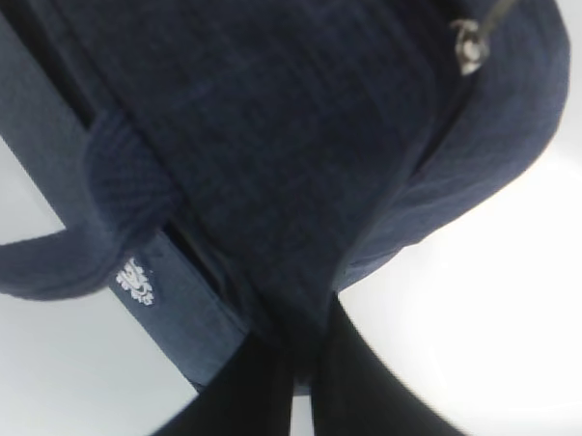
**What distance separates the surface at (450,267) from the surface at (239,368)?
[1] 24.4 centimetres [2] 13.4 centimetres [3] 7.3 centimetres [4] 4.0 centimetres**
1

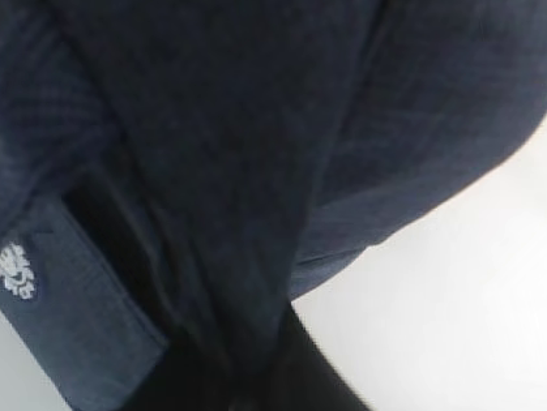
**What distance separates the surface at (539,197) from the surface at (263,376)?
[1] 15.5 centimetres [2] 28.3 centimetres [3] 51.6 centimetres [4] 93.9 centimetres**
2

